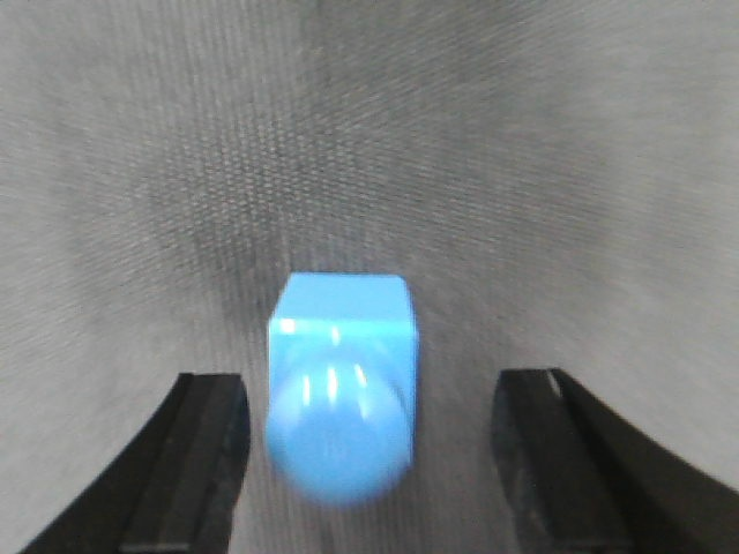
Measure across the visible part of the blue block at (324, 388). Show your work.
True span: about 3.0 cm
Edges: (269, 387), (416, 391)
Apparent span = sqrt((416 - 269)^2 + (391 - 387)^2) = 147 px
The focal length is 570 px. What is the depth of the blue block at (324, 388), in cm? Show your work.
Depth = focal length * true span / apparent span = 570 * 3.0 / 147 = 11.6 cm
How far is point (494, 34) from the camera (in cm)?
14.2
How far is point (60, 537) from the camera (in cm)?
7.1
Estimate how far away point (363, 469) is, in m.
0.109
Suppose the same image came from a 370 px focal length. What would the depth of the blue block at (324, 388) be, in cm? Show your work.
Depth = focal length * true span / apparent span = 370 * 3.0 / 147 = 7.6 cm
